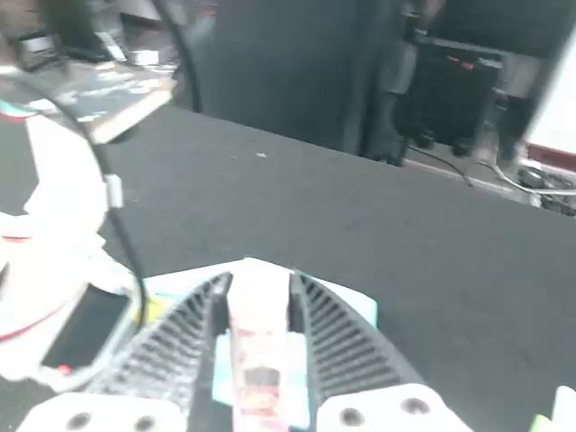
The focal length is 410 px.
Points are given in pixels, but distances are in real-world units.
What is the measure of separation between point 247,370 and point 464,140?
1.722 meters

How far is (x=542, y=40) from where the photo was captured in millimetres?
1355

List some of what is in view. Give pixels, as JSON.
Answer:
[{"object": "pouch", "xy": [362, 304]}]

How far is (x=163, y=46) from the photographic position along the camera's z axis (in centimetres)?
225.8

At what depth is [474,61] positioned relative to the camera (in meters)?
1.430

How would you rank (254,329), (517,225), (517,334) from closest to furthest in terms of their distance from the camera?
(254,329), (517,334), (517,225)

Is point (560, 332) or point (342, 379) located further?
point (560, 332)

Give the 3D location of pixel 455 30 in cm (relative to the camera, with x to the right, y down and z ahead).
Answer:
(59.8, -62.5, 141.5)

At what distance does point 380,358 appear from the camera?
0.283 ft

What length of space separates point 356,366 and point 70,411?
5.5 cm

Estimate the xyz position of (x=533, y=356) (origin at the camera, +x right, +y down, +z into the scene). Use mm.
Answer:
(201, 117, 327)

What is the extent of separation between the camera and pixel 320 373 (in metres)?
0.085

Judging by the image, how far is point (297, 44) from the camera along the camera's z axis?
0.708m

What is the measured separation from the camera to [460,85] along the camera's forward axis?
1.512m

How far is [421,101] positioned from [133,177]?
1.392 m

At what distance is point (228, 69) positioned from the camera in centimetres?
80.5

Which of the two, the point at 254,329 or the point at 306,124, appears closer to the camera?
the point at 254,329

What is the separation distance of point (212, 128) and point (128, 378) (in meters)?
0.494
